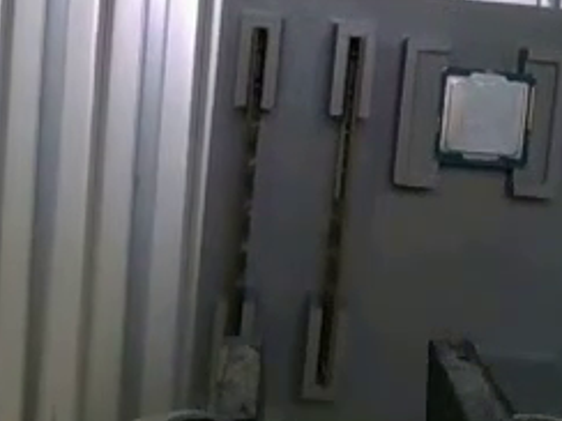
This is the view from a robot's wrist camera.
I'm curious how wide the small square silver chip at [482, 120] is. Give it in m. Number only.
0.034
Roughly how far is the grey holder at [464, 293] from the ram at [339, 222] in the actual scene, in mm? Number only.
59
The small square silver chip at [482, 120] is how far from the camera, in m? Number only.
0.349
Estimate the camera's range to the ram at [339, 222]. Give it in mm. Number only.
358
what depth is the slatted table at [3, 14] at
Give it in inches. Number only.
14.3
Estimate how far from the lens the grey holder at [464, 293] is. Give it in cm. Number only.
36.5
